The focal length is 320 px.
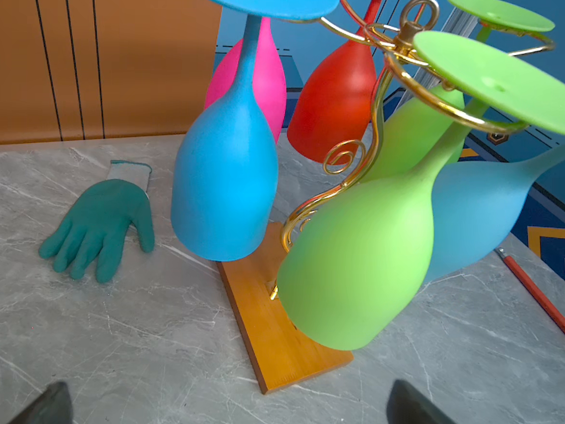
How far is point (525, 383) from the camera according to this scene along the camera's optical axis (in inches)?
19.83

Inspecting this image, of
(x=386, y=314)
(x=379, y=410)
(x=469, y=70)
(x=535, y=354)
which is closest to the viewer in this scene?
(x=469, y=70)

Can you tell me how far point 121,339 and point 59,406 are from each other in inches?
12.28

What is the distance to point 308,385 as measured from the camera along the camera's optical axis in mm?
390

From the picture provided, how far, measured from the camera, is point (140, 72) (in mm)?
537

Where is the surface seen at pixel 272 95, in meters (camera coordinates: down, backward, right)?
(-0.096, -0.287, -0.011)

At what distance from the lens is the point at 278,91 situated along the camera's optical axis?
0.291 m

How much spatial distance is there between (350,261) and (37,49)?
530 mm

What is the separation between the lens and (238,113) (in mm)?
193

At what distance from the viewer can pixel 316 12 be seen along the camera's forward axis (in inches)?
5.88

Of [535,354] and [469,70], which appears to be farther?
[535,354]

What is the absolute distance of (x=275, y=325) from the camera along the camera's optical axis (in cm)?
40.1

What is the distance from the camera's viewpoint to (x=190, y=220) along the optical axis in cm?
22.5

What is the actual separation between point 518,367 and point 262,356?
38.7 centimetres

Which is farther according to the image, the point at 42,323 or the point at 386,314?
the point at 42,323

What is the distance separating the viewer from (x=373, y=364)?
439 mm

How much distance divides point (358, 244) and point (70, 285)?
35.2cm

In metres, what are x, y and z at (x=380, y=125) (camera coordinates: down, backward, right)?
(-0.064, -0.276, 0.076)

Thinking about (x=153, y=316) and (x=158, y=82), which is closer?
(x=153, y=316)

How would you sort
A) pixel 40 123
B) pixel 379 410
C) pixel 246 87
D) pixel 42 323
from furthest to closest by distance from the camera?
pixel 40 123 > pixel 379 410 > pixel 42 323 > pixel 246 87

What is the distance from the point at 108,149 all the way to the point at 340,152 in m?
0.434

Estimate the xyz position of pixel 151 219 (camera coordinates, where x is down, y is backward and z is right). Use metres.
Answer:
(0.010, -0.448, -0.193)

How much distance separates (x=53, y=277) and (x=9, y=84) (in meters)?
0.304
